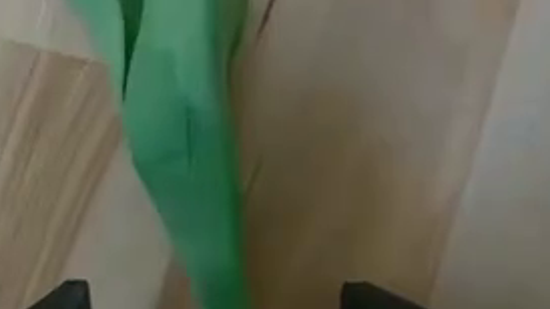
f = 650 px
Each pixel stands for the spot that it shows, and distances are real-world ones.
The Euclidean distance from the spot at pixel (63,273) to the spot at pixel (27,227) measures 1.1 centimeters.
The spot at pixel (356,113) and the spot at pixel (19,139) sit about 5.8 centimeters from each other.
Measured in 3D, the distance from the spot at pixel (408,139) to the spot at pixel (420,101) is 0.6 centimeters.
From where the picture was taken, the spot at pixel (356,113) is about 11.0 centimeters away.
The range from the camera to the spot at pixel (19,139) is 11.1 centimeters.
